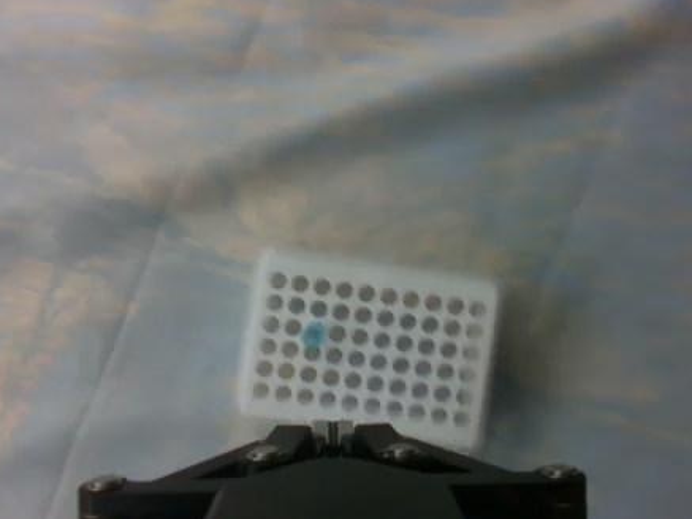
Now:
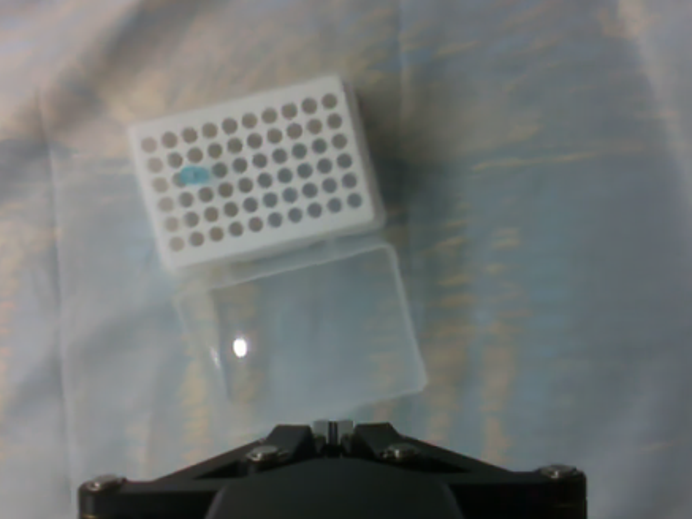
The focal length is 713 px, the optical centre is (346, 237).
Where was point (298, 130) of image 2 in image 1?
[434, 325]
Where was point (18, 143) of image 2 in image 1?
[132, 204]
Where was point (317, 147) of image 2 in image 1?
[445, 350]
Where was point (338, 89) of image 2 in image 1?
[491, 301]
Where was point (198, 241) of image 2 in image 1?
[284, 396]
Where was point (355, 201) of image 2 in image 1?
[462, 420]
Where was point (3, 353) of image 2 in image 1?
[21, 408]
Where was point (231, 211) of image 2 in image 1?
[331, 379]
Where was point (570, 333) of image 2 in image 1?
out of view
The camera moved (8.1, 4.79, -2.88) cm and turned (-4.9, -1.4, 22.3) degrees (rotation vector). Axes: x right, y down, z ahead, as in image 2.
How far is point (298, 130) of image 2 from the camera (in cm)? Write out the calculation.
Match in image 1: (434, 325)
Lens distortion: small
With the camera's turn undone = (434, 325) rotated by (4.9, 1.4, -22.3) degrees = (466, 222)
Shift in x = 466 − 298 = 168 px
Pixels from centre = 466 − 346 = 120 px
Depth = (focal length × move right − pixels from centre × move ahead) ÷ shift = (713 × 8.1 − 120 × (-2.88)) ÷ 168 = (5775.3 − (-345.6)) ÷ 168 = 6120.9 ÷ 168 = 36.4 cm
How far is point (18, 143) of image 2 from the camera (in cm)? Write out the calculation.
Match in image 1: (132, 204)
Lens distortion: small
With the camera's turn undone = (132, 204) rotated by (4.9, 1.4, -22.3) degrees = (142, 225)
Shift in x = 142 − 18 = 124 px
Pixels from centre = 142 − 346 = -204 px
Depth = (focal length × move right − pixels from centre × move ahead) ÷ shift = (713 × 8.1 − (-204) × (-2.88)) ÷ 124 = (5775.3 − 587.52) ÷ 124 = 5187.78 ÷ 124 = 41.8 cm
